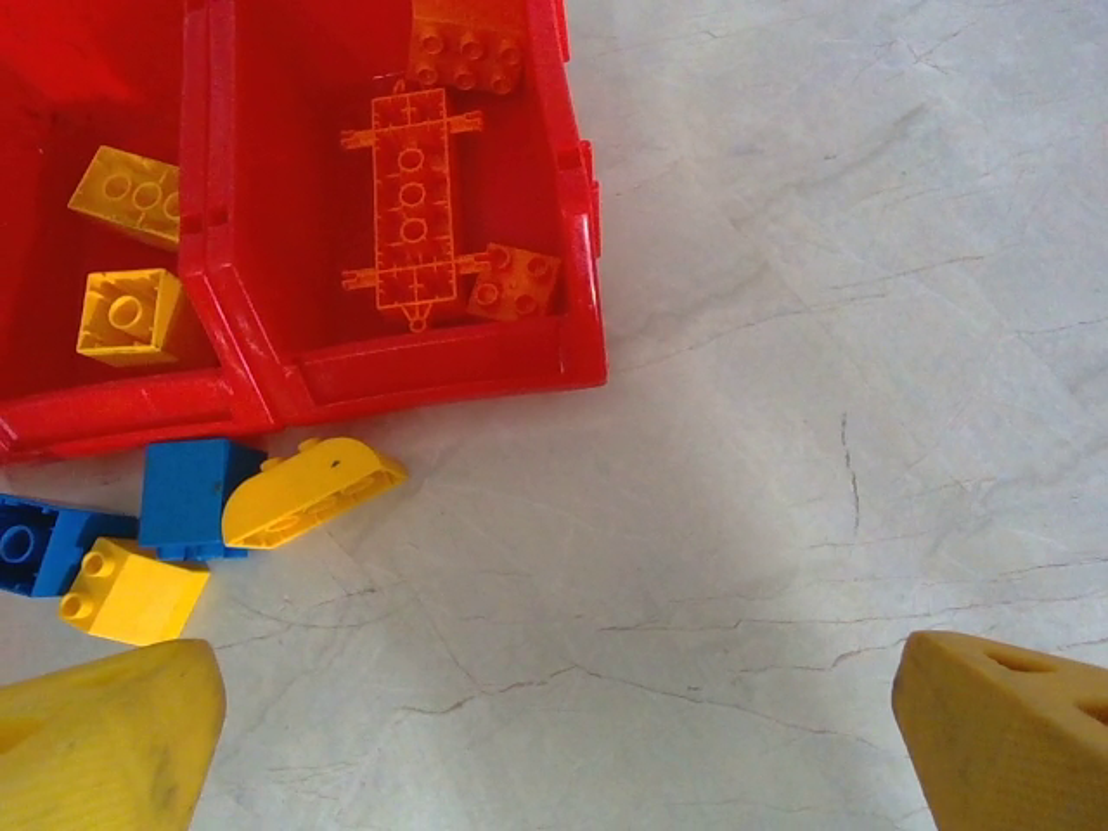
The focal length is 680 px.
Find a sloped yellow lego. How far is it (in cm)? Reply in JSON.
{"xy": [302, 492], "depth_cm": 24.2}
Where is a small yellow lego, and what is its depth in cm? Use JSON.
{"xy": [128, 191], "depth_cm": 28.7}
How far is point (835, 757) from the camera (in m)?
0.230
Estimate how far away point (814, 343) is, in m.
0.263
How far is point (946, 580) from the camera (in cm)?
23.8
